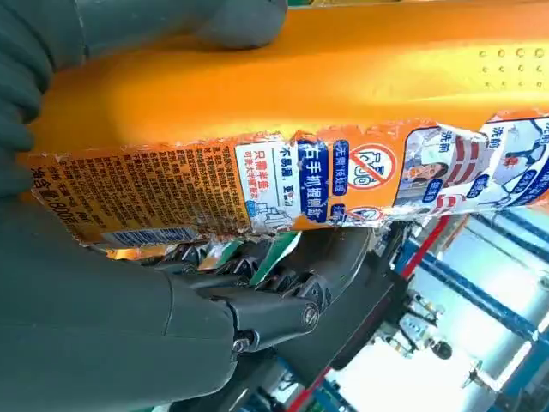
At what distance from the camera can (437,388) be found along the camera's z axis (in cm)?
386.6

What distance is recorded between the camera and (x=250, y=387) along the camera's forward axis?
928 mm

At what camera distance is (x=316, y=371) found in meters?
0.948

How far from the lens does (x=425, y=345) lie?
3.797 m

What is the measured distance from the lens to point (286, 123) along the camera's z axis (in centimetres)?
10.2

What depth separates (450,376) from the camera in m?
3.847

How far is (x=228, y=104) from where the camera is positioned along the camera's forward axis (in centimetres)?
10.2

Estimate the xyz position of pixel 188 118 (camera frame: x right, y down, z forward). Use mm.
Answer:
(-24, -24, 102)

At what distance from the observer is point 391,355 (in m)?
4.040

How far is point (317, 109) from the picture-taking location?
0.101 meters
